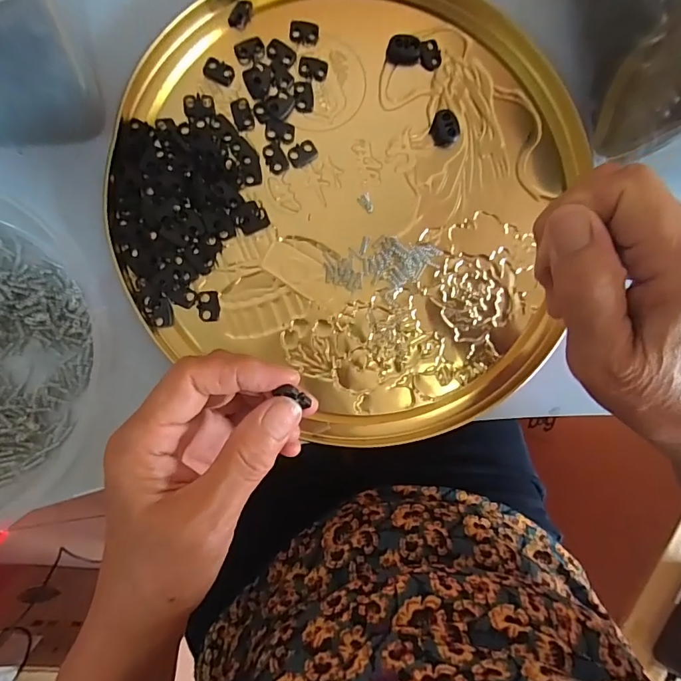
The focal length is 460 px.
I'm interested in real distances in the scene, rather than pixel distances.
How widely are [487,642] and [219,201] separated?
295mm

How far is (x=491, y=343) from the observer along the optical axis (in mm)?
302

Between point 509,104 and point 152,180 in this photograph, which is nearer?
point 152,180

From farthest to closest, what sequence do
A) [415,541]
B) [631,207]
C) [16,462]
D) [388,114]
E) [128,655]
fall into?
[415,541] > [388,114] > [16,462] > [128,655] > [631,207]

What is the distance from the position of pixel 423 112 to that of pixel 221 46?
133 mm

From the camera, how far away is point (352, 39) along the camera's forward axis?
298 mm

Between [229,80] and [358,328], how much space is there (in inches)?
6.86

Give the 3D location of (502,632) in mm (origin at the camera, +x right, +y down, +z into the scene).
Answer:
(90, 162, 256)

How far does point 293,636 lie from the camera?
0.935 feet

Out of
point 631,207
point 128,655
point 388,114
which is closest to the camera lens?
point 631,207

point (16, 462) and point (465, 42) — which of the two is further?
point (465, 42)

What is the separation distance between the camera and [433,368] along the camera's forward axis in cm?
29.7

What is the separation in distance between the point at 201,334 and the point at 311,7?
0.718ft

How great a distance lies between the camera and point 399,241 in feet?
0.968

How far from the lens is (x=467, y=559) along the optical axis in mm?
337

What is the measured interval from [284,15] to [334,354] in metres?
0.216

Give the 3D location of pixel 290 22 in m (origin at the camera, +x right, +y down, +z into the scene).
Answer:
(-0.031, -0.201, 0.291)

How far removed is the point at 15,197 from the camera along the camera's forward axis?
0.858 ft

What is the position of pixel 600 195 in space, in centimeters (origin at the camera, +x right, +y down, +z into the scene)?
(9.7, -5.4, 17.3)

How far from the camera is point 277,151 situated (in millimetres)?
288

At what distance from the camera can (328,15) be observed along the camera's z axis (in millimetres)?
296

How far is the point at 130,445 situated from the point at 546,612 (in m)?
0.265

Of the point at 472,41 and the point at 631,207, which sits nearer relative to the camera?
the point at 631,207
